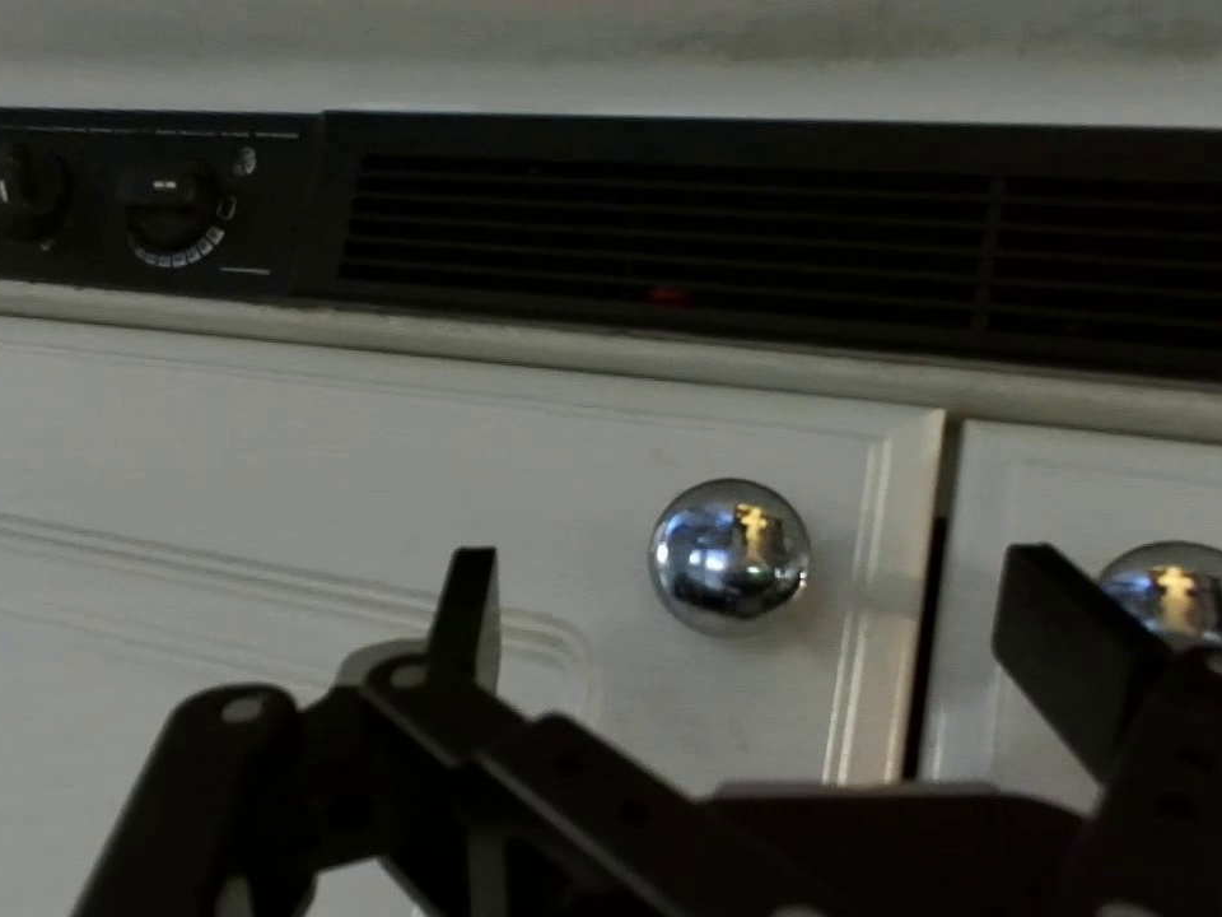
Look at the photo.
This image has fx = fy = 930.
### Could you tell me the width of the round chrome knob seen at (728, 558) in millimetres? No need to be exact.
32

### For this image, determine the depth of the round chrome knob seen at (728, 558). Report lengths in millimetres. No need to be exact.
184

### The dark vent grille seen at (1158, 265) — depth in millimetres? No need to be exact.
184

